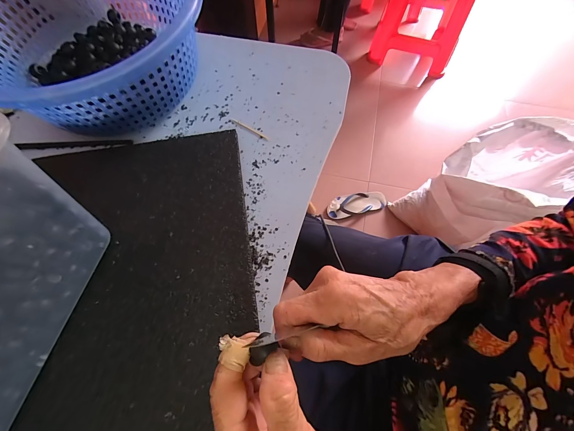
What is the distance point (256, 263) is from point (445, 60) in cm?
180.2

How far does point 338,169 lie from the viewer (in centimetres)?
119.3

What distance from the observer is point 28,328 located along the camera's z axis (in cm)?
20.7

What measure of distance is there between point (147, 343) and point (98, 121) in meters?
0.239

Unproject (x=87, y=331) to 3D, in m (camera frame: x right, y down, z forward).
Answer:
(-0.184, 0.107, 0.243)

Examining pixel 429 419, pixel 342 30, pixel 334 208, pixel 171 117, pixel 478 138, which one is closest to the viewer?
pixel 429 419

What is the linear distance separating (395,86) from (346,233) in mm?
1440

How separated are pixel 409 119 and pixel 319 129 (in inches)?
62.54

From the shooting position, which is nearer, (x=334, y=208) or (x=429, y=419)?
(x=429, y=419)

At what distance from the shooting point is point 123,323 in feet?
0.802

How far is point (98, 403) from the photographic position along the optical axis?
22.0 centimetres

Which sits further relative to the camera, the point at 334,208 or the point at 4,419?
the point at 334,208

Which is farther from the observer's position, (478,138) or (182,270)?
(478,138)

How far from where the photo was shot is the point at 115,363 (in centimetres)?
23.2

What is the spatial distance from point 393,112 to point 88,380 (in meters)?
1.731

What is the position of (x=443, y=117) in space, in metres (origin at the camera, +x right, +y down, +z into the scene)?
(1.049, -0.659, 1.766)

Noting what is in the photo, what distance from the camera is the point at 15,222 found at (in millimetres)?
177

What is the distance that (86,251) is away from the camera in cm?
24.4

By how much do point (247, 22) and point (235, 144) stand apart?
1.489m

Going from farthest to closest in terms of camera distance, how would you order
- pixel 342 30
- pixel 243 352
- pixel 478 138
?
pixel 342 30
pixel 478 138
pixel 243 352

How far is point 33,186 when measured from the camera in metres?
0.186

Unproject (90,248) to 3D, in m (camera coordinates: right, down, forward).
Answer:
(-0.185, 0.032, 0.248)

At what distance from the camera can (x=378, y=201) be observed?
1095mm
